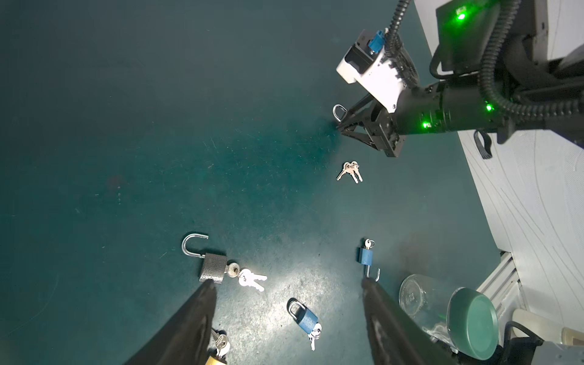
<question>Sideways bump of the key at (353, 164) with the gripper: trailing edge is left or right, camera view?
A) right
B) left</question>
<answer>B) left</answer>
<question>With a gradient filter shading the upper part of the frame, which of the blue padlock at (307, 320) or the key at (353, 164) receives heavier shading?
A) the key
B) the blue padlock</question>
<answer>A) the key</answer>
